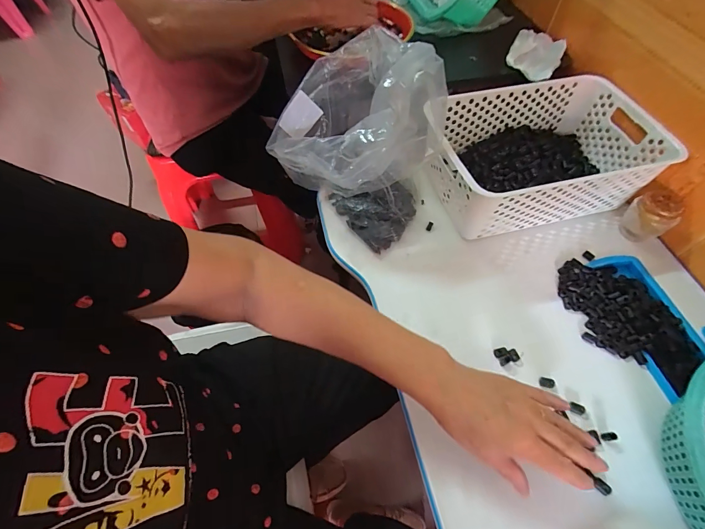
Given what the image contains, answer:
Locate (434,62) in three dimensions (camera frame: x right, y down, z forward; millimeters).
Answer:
(106, -260, 450)

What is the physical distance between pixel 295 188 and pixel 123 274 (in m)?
0.595

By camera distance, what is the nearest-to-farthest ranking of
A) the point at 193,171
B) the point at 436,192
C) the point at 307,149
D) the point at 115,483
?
the point at 115,483 < the point at 307,149 < the point at 436,192 < the point at 193,171

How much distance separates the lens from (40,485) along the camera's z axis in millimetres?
170

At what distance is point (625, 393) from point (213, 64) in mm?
904

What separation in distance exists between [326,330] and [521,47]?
664 millimetres

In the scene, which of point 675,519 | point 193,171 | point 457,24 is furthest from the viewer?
point 193,171

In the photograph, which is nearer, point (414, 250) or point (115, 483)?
point (115, 483)

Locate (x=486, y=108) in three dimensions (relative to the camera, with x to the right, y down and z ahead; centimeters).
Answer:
(22.1, -25.7, 57.7)

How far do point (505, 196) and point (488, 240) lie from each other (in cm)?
10.4

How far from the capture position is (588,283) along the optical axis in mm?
485

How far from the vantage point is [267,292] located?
322 millimetres

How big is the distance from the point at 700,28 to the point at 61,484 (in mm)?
823

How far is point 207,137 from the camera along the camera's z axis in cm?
81.3

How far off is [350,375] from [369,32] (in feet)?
1.680

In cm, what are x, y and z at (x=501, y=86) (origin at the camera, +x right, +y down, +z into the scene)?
(23.7, -28.3, 55.8)

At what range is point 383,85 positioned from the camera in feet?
1.370

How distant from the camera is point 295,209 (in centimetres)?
91.7

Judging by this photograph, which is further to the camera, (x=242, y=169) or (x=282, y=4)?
(x=242, y=169)

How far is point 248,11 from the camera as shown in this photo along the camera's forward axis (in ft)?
1.721

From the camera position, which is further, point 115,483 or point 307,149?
point 307,149

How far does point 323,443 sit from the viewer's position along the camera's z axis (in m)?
0.634

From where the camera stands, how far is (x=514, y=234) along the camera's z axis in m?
0.532
